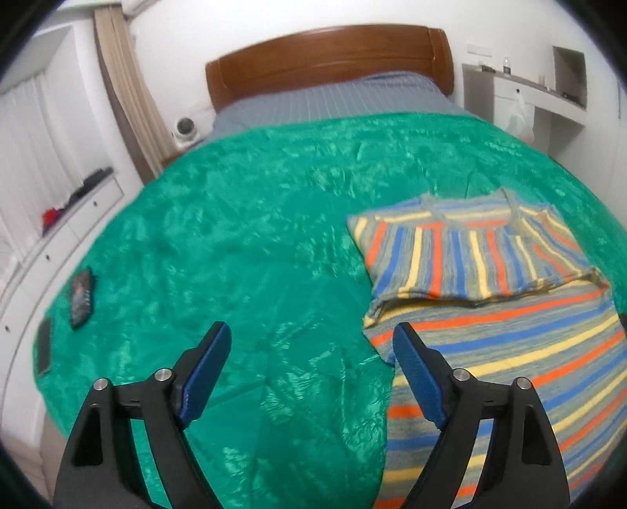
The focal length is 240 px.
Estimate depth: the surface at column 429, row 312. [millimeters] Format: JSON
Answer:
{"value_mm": 201}
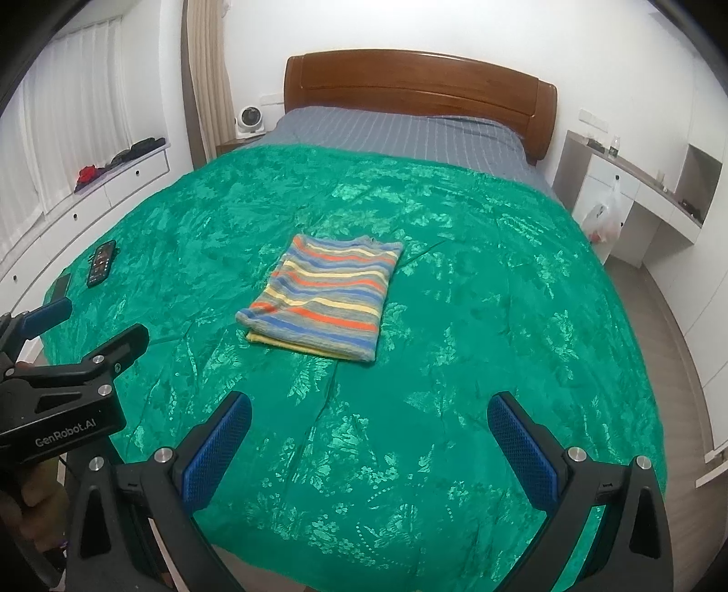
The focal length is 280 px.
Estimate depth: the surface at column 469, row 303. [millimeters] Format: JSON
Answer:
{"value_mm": 423}
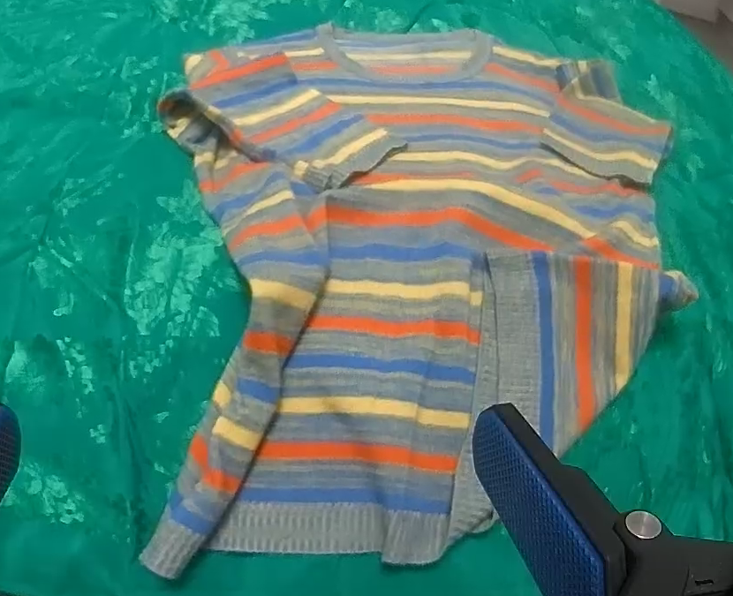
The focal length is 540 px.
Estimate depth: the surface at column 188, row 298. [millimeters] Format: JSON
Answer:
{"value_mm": 307}
